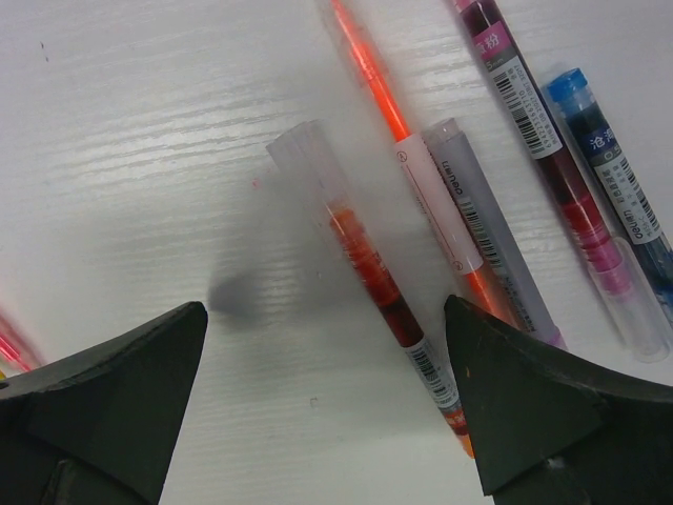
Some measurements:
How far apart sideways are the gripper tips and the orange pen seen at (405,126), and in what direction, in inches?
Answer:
1.0 in to the right.
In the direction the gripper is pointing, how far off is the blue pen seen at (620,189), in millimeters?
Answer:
12 mm.
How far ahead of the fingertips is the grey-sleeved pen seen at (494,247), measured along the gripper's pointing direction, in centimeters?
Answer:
0.7 cm.
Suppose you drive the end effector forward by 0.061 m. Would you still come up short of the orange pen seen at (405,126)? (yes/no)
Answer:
No.
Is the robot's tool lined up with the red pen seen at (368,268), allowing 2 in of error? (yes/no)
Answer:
Yes.
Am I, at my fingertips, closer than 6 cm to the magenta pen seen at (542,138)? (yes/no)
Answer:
No.
